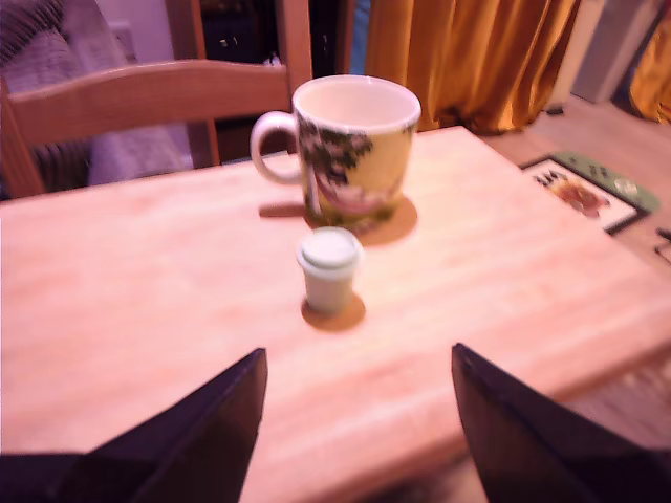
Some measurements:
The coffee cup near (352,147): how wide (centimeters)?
10.3 centimeters, roughly.
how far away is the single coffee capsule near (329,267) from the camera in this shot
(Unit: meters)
Around 0.245 meters.
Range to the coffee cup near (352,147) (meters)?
Roughly 0.284 meters.
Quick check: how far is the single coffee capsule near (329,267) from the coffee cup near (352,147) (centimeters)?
I'd say 8.2 centimeters.
